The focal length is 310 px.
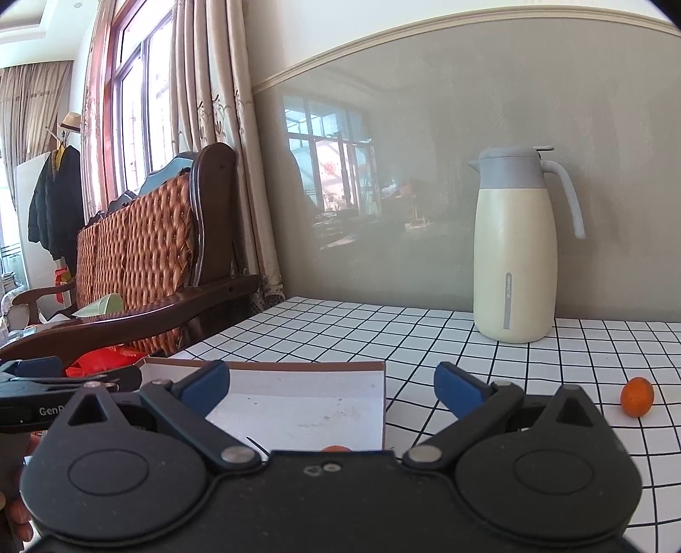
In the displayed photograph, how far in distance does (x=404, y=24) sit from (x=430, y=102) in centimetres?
18.7

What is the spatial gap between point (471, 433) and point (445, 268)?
536 millimetres

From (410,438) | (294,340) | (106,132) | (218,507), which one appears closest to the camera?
(218,507)

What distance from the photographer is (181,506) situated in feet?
0.13

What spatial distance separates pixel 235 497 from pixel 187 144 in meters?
0.94

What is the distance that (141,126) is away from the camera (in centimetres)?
123.9

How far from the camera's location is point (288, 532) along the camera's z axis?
0.04 metres

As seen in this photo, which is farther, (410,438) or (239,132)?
(239,132)

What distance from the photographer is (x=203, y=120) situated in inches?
27.90

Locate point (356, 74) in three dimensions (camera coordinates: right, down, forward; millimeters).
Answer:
(48, -441, 544)

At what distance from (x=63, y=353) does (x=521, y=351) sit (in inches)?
27.05

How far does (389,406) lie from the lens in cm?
31.9

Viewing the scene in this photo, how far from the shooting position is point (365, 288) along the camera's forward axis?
2.212 feet

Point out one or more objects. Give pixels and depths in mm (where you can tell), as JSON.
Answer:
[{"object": "checked table", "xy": [426, 336], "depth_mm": 463}, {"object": "kumquat", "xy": [636, 396]}, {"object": "cream jug", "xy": [514, 255], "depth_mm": 364}]

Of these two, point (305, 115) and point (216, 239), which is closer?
point (305, 115)

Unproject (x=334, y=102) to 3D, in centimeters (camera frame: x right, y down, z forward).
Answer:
(0.2, -39.7, 59.2)

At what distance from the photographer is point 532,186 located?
0.34 meters

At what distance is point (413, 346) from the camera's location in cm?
44.2
